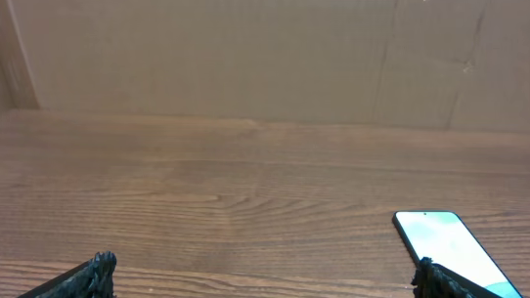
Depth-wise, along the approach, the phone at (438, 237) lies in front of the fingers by 20 centimeters.
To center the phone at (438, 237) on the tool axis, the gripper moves 18 centimeters to the right and 15 centimeters down.
